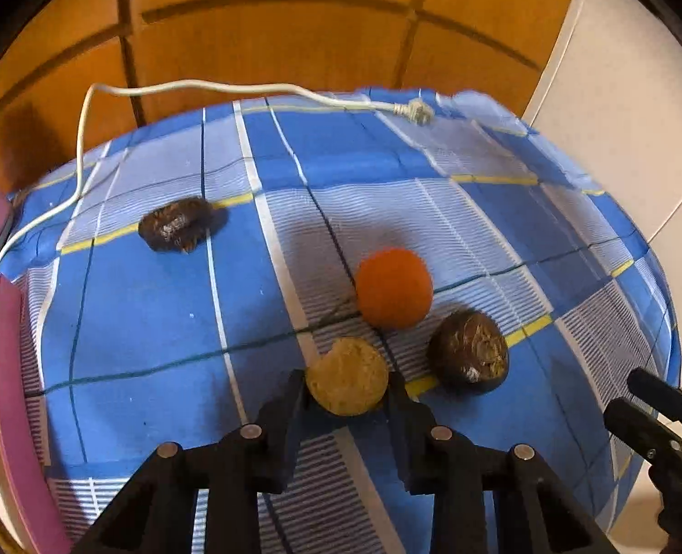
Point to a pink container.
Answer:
(13, 398)

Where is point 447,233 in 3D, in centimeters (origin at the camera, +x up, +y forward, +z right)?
(3.3, 19.6, 7.8)

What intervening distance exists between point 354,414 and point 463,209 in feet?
0.62

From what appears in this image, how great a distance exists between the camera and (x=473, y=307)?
15.9cm

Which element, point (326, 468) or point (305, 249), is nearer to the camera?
point (326, 468)

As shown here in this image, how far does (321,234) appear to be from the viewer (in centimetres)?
17.6

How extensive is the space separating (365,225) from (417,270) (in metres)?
0.07

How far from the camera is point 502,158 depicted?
0.31 metres

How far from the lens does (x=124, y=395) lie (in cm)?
9.8

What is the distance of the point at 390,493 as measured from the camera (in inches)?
3.66

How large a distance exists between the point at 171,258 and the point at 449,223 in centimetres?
19.6

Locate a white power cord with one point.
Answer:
(80,138)

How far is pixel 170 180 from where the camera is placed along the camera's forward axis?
0.637 feet

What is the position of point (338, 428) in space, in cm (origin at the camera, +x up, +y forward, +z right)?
(-6.6, 11.1, -0.1)

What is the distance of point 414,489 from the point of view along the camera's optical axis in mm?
58

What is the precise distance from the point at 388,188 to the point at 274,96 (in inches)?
8.59

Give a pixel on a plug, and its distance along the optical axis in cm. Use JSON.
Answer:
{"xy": [418, 111], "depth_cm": 30.4}

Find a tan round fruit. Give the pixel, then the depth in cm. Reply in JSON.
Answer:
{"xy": [348, 376], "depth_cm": 10.3}

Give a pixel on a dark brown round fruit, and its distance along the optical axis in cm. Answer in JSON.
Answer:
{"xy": [469, 352], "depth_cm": 11.8}

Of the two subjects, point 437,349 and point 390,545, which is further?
point 437,349

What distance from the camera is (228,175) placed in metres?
0.20

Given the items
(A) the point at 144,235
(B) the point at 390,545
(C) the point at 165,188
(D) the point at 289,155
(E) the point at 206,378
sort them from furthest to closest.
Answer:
(D) the point at 289,155
(C) the point at 165,188
(A) the point at 144,235
(E) the point at 206,378
(B) the point at 390,545
